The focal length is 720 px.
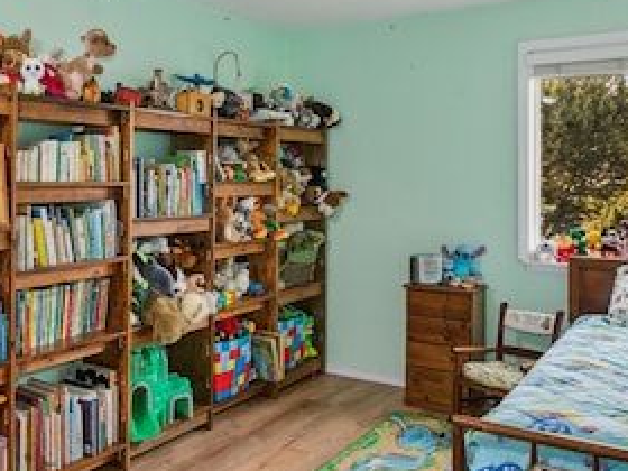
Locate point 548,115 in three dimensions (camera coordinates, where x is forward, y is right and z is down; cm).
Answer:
(443, 137, -70)

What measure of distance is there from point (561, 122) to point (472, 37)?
2.42ft

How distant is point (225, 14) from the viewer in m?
4.48

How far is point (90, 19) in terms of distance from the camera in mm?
3500

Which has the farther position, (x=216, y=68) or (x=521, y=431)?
(x=216, y=68)

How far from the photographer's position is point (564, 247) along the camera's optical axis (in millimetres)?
4300

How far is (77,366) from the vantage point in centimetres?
342

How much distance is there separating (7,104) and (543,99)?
309 centimetres

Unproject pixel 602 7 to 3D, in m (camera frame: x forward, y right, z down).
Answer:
(4.18, 1.56, -1.25)

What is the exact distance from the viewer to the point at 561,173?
441 centimetres

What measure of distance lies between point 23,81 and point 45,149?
0.29 meters

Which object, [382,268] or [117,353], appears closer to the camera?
[117,353]

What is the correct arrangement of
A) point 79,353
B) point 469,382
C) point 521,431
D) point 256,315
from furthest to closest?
point 256,315, point 469,382, point 79,353, point 521,431

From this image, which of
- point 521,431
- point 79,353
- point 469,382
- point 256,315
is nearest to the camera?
point 521,431

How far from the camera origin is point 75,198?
308 cm

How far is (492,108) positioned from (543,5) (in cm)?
63

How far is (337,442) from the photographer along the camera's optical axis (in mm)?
3753

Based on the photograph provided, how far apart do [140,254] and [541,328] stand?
7.50 ft

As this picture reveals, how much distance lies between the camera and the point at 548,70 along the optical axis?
14.2 feet

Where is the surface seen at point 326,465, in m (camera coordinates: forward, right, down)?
(3.43, 0.05, 1.11)

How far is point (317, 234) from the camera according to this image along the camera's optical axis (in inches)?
191

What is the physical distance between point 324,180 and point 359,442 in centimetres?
191

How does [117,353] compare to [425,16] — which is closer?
[117,353]
